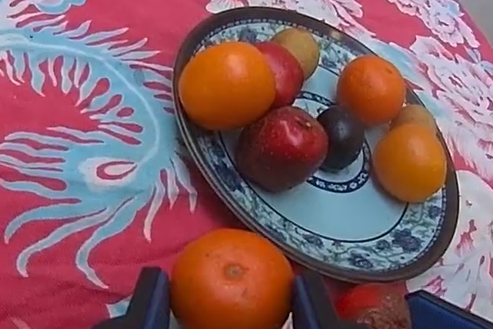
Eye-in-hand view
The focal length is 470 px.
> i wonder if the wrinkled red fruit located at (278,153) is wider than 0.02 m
Yes
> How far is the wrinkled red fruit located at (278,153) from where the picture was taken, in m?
0.163 m
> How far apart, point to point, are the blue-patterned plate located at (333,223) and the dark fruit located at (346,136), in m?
0.036 m
